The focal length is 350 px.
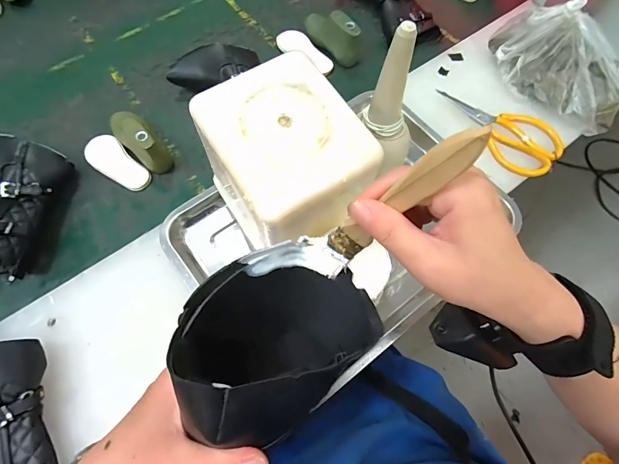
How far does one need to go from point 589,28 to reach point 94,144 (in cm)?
74.6

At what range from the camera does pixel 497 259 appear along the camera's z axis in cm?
18.1

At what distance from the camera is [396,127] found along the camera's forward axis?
436 mm

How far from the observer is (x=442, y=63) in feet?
1.89

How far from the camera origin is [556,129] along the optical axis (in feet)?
1.73

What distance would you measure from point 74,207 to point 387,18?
0.64 metres

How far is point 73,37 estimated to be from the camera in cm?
67.1

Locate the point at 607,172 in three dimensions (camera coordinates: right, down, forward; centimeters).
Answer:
(124.1, -24.9, 146.4)

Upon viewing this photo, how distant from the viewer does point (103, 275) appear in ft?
1.47

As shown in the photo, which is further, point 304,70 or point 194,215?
point 194,215

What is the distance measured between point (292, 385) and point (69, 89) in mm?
696

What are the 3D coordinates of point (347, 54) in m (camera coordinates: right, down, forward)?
(0.067, -0.312, 0.619)

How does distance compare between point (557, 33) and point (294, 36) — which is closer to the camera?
point (557, 33)

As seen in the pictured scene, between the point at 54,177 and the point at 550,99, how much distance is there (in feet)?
2.42

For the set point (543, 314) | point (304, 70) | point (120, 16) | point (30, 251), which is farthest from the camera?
point (120, 16)

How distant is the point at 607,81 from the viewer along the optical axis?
488mm

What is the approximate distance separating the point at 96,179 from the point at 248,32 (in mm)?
388

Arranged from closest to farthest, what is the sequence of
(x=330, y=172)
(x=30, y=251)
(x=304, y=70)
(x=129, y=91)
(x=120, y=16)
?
(x=330, y=172), (x=304, y=70), (x=30, y=251), (x=129, y=91), (x=120, y=16)

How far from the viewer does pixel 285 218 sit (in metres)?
0.30

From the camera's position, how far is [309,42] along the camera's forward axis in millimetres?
638

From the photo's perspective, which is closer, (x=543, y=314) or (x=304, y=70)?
(x=543, y=314)

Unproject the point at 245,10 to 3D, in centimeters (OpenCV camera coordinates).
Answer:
(-12.9, -44.3, 70.4)

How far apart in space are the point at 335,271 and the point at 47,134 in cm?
59.0
